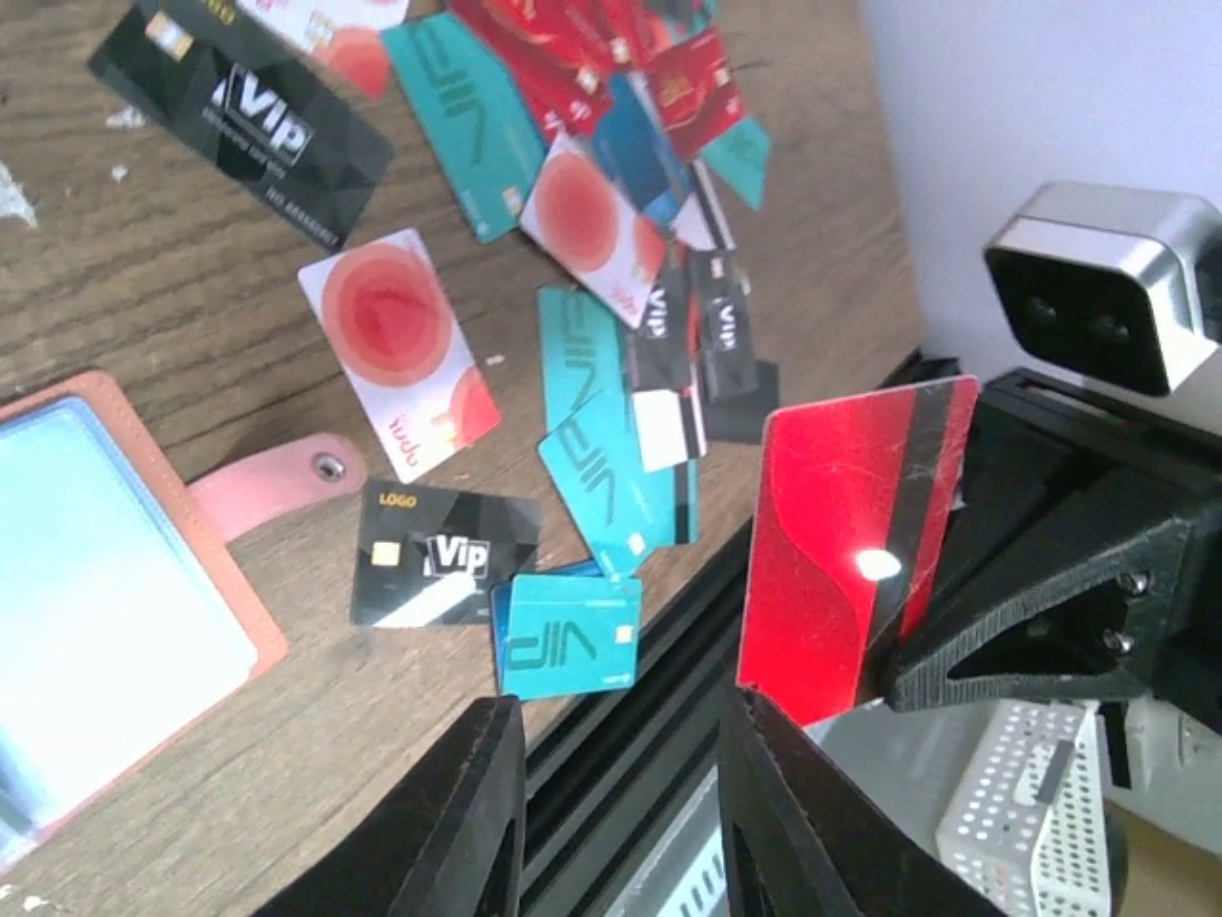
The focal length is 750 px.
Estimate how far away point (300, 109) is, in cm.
25.9
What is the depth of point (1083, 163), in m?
0.596
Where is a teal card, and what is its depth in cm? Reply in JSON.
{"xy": [478, 123], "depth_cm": 31.2}
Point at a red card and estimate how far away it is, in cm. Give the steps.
Position in the image: (697, 100)
Edge pixels: (677, 44), (714, 138)
Apparent size = sqrt((714 - 677)^2 + (138 - 44)^2) = 101 px
Physical size ≈ 5.4 cm
Distance from the camera = focal length * physical size / apparent size = 750 * 5.4 / 101 = 40.1 cm
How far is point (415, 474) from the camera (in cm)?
28.9
